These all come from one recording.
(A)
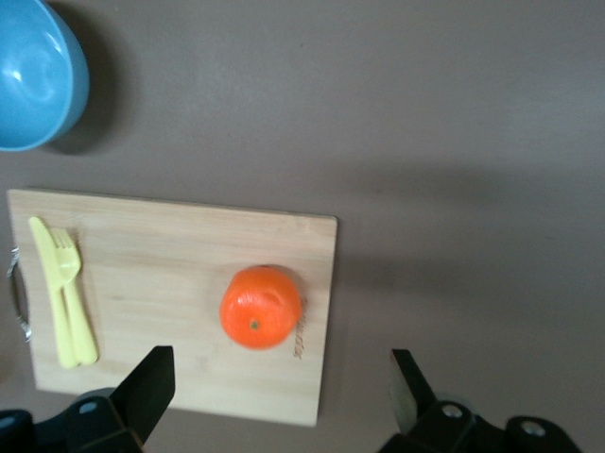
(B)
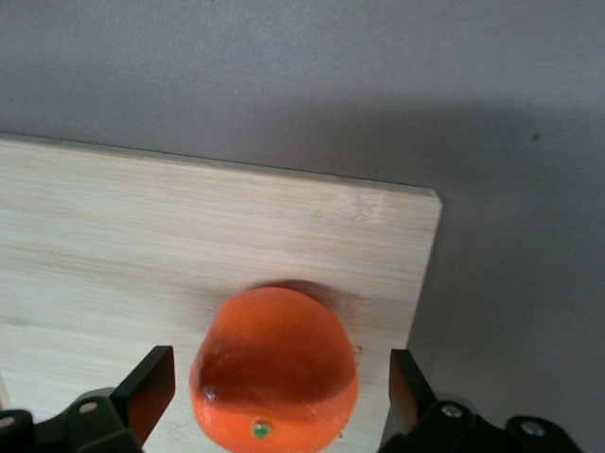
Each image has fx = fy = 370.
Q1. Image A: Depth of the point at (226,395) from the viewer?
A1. 408mm

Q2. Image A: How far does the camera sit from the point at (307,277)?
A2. 363mm

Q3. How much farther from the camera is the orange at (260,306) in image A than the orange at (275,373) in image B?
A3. 174mm

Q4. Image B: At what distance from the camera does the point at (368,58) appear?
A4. 155mm

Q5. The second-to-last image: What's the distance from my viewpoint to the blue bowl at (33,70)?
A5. 330mm

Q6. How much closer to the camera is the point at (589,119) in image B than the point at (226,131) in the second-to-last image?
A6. 188mm

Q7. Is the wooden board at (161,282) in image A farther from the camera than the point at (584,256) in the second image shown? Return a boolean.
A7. True

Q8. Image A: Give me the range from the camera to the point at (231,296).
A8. 318mm

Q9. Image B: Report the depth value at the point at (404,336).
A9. 190mm

